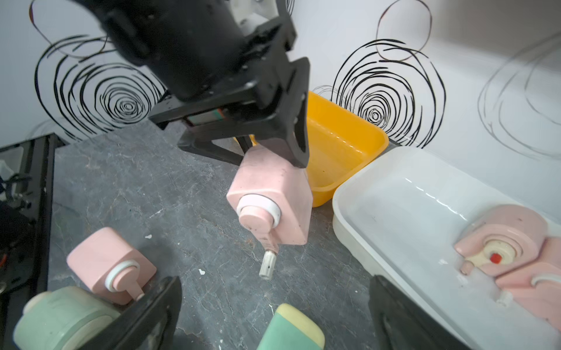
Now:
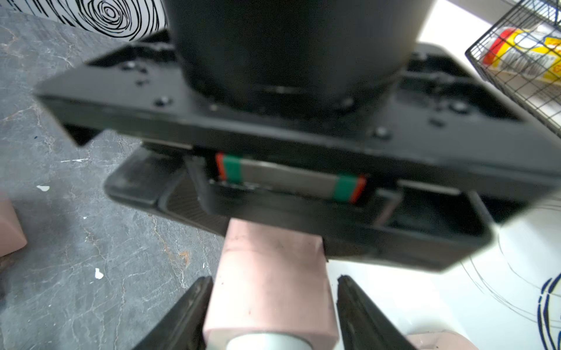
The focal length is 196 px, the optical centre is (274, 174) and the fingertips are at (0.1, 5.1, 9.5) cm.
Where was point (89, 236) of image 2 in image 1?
[186, 252]
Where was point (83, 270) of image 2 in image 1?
[192, 273]
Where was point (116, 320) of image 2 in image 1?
[224, 293]
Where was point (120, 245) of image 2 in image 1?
[206, 251]
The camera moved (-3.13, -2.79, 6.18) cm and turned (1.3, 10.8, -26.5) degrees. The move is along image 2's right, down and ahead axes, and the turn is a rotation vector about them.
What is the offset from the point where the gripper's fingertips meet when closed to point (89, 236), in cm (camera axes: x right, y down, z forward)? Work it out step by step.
Same point in image 1: (186, 252)
Lens distortion: small, but non-square pixels can throw off triangulation
Depth by eye ~ 21.7 cm
Right of the camera ~ -20.5 cm
Down from the camera ~ 6.5 cm
Offset = (right, down, depth) - fingertips = (-20.5, 6.5, 21.7) - (0.1, 5.1, 9.5) = (-20.6, 1.4, 12.2) cm
If I closed now, would that point be between the fingertips? no
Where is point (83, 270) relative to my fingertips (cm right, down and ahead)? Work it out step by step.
Same point in image 1: (192, 273)
Lens distortion: small, but non-square pixels can throw off triangulation
Depth by eye ~ 19.9 cm
Right of the camera ~ -19.5 cm
Down from the camera ~ 9.2 cm
Offset = (right, down, depth) - fingertips = (-19.5, 9.2, 19.9) - (0.1, 5.1, 9.5) = (-19.6, 4.1, 10.4) cm
If I closed now, would that point be between the fingertips? no
